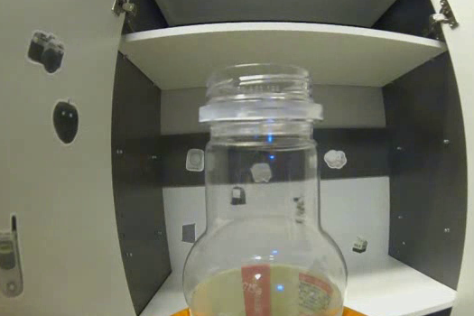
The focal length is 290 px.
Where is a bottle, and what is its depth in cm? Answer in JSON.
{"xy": [264, 275], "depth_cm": 8.9}
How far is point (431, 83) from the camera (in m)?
0.419
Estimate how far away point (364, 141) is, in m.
0.615
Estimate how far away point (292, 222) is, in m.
0.096
